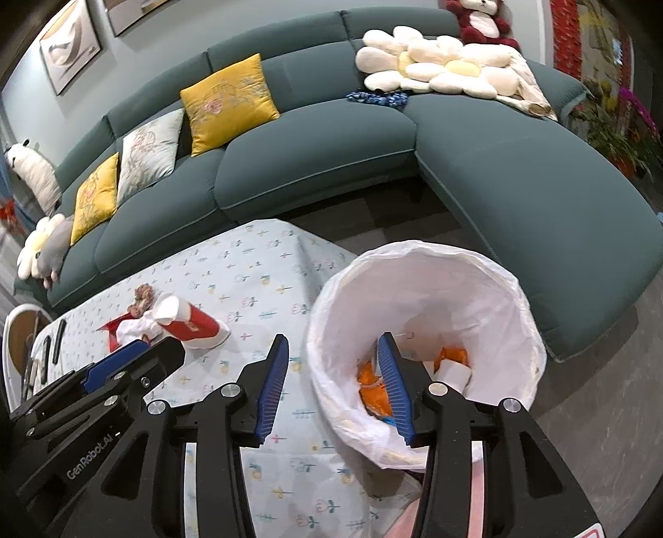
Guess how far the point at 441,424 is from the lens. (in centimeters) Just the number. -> 6.2
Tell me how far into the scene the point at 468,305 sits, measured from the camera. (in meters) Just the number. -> 0.324
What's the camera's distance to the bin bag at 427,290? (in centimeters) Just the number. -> 35.1
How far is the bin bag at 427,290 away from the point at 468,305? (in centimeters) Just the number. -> 6.4
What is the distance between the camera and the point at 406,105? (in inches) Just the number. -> 31.0
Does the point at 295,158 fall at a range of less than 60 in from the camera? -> Yes.
